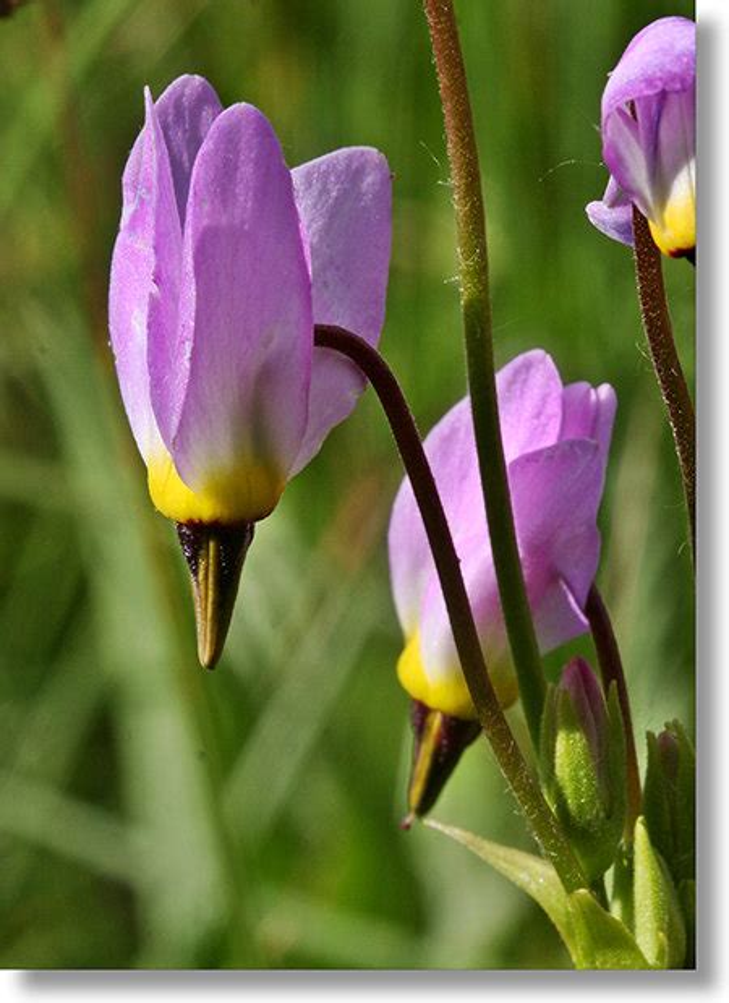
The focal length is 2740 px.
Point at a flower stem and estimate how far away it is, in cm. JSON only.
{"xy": [456, 603], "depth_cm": 12.2}
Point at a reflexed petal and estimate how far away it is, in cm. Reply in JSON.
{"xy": [238, 315], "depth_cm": 11.8}
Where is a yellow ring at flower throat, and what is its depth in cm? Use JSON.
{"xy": [216, 493], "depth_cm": 11.9}
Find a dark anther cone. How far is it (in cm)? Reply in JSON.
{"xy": [214, 579], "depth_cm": 11.9}
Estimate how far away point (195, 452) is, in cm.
11.9
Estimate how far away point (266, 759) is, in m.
0.157
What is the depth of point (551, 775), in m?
0.122
